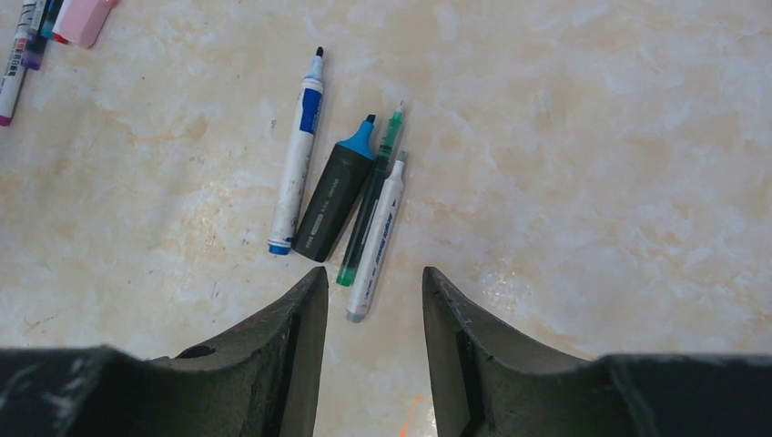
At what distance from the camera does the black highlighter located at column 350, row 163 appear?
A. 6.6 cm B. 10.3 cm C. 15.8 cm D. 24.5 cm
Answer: D.
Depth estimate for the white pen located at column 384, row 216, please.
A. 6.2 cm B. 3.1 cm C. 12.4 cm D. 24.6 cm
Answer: D.
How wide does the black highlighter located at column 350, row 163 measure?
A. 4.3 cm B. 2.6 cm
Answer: B.
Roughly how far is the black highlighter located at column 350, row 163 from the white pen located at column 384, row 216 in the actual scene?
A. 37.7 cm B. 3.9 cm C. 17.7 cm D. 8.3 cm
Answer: B.
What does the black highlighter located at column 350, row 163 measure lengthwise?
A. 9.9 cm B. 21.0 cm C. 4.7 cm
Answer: A.
